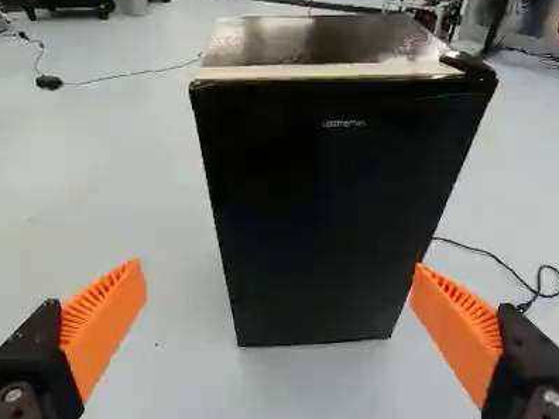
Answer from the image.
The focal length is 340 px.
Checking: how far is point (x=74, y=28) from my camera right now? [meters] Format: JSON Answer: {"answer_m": 3.80}
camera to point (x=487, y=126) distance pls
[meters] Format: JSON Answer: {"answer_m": 2.06}
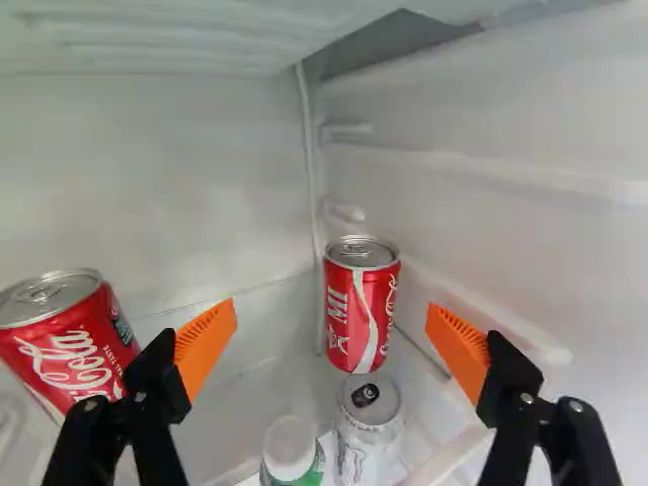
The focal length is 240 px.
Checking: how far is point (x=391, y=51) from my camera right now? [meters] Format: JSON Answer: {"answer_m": 0.17}
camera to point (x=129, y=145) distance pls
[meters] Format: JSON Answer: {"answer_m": 0.22}
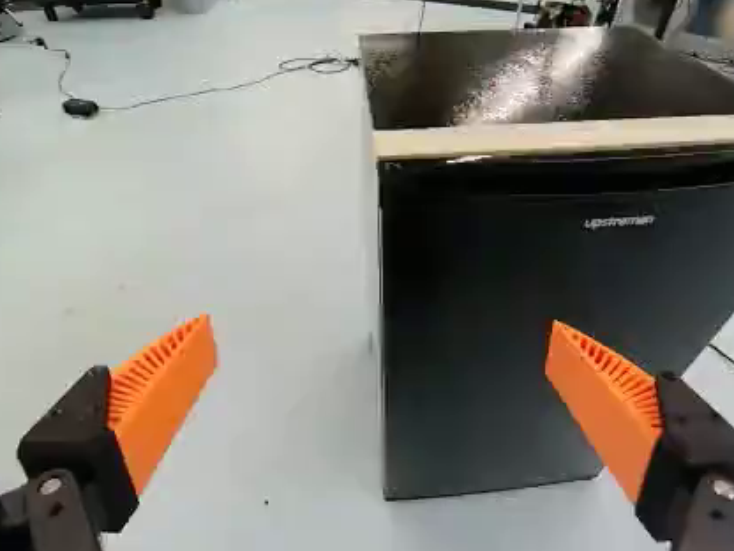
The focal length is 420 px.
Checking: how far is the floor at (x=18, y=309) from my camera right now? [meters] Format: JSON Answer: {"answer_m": 1.32}
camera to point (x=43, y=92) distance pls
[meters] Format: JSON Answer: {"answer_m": 2.59}
